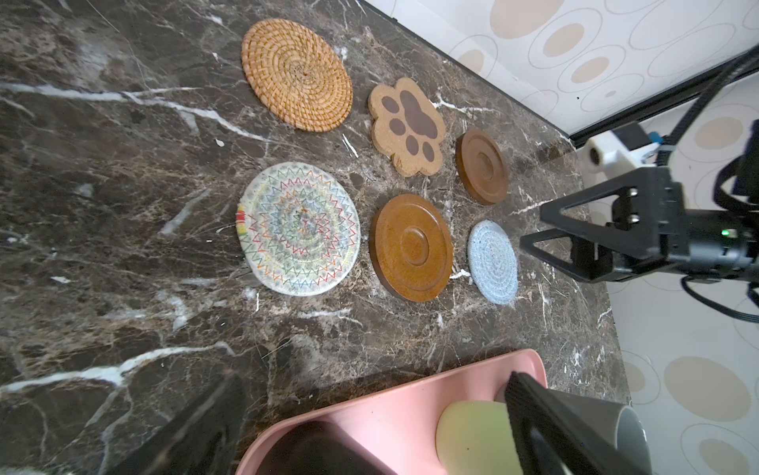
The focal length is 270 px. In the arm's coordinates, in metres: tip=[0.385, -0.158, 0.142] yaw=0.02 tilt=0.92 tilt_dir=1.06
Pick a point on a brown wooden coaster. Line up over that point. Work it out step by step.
Brown wooden coaster: at (409, 236)
Going straight down, the gripper lands at: (277, 356)
Offset right in the image ≈ 0.126 m
Offset up in the image ≈ 0.105 m
Image right, in the arm's axes = (cos(yaw), sin(yaw)) = (cos(0.02), sin(0.02)) = (1.000, 0.020)
Image up, in the arm's axes = (-sin(yaw), cos(yaw)) = (-0.020, 1.000)
Move = offset right · image right + offset up · image up = 0.126 · (1.000, 0.020) + 0.105 · (-0.020, 1.000) = (0.124, 0.108) m
New position = tip + move = (0.385, -0.158) + (0.124, 0.108) = (0.509, -0.050) m
Distance to move = √(0.124² + 0.108²) = 0.164 m
Lined up before moving (within 0.02 m)? 0.164 ≥ 0.02, so no
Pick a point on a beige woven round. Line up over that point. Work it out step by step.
Beige woven round: at (296, 75)
Going straight down, the gripper lands at: (277, 356)
Offset right in the image ≈ -0.008 m (measured in the arm's xy plane; from this camera angle, the point appears right of the landing spot)
Offset up in the image ≈ 0.232 m
Image right, in the arm's axes = (cos(yaw), sin(yaw)) = (cos(0.02), sin(0.02)) = (1.000, 0.020)
Image up, in the arm's axes = (-sin(yaw), cos(yaw)) = (-0.020, 1.000)
Move = offset right · image right + offset up · image up = -0.008 · (1.000, 0.020) + 0.232 · (-0.020, 1.000) = (-0.013, 0.232) m
New position = tip + move = (0.385, -0.158) + (-0.013, 0.232) = (0.372, 0.074) m
Distance to move = √((-0.013)² + 0.232²) = 0.232 m
Lined up before moving (within 0.02 m)? 0.232 ≥ 0.02, so no
